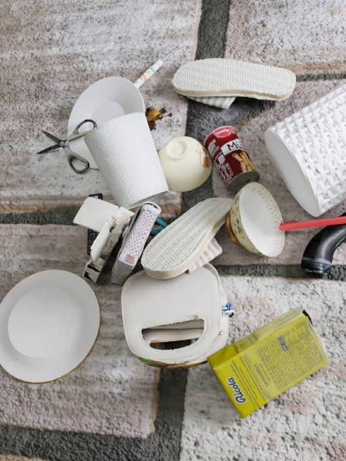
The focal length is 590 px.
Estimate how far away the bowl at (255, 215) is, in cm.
108.6
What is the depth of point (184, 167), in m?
1.167
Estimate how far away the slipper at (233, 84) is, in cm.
126.5
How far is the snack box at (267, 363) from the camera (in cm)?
96.9
